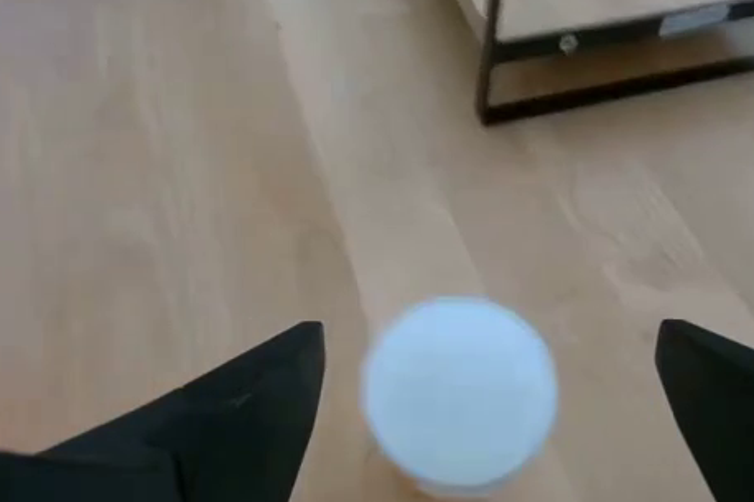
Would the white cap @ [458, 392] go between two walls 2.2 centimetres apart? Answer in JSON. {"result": false}
